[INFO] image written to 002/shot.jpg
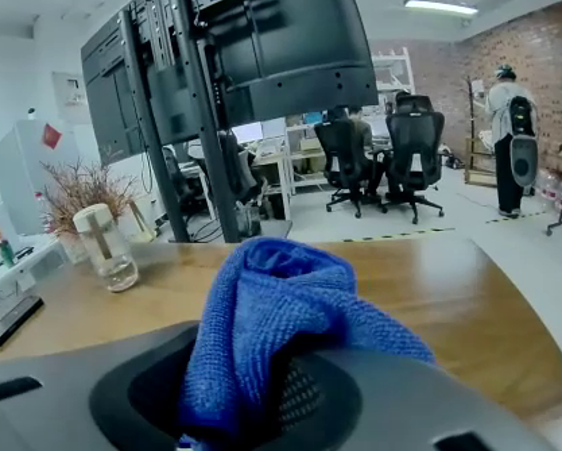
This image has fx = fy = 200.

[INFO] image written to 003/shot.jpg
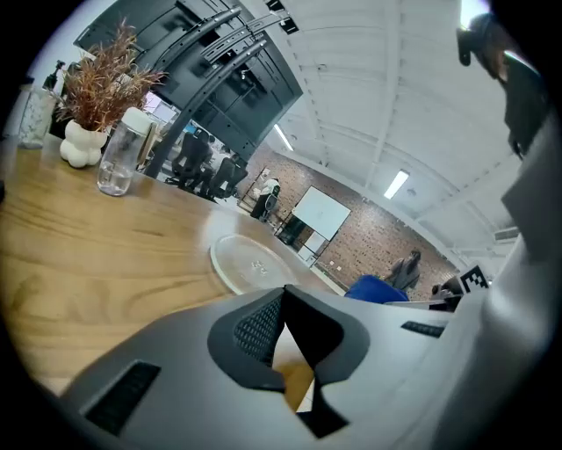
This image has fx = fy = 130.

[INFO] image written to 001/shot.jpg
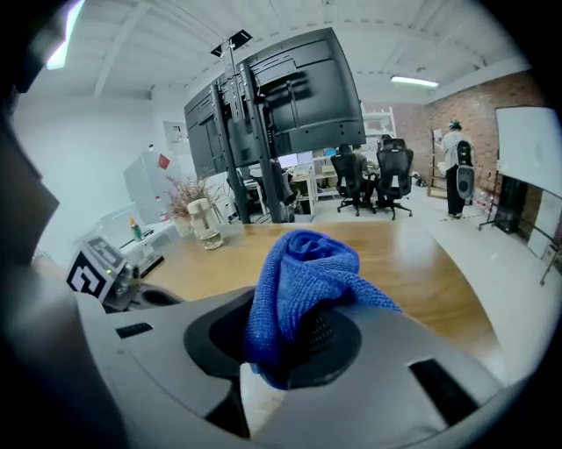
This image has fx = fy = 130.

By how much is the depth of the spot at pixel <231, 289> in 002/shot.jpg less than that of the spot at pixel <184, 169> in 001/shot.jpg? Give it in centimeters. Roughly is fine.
151
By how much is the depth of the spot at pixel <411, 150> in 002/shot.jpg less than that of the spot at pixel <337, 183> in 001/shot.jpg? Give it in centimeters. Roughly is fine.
39
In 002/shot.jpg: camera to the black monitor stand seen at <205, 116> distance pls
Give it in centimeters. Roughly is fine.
46
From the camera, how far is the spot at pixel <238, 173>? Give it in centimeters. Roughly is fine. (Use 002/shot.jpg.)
180
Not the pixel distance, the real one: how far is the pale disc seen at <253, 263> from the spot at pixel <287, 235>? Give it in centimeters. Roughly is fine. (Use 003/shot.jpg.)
338
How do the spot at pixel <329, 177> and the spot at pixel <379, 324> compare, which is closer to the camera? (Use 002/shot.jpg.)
spot at pixel <379, 324>
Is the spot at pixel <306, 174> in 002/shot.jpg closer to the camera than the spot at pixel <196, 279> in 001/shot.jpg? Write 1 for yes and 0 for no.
0
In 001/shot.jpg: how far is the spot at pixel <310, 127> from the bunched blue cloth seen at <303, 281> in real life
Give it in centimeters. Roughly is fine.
63
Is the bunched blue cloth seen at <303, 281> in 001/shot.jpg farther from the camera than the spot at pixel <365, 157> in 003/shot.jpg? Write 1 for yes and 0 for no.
0
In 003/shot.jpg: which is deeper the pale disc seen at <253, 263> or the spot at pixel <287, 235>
spot at pixel <287, 235>
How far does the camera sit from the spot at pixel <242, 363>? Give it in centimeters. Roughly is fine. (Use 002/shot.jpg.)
8
